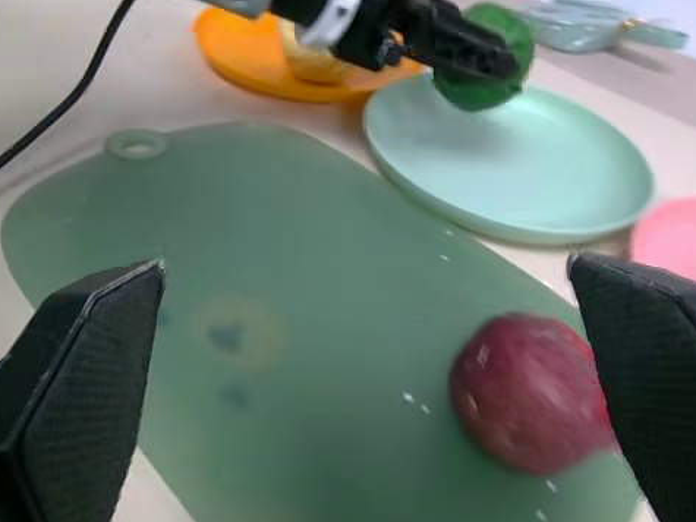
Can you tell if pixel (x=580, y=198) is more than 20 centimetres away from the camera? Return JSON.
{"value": true}
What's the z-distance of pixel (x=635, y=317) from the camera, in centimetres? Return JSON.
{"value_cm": 8.3}
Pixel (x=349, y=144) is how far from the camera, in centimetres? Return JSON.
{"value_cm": 39.5}
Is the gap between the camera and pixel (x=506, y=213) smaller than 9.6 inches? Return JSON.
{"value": false}
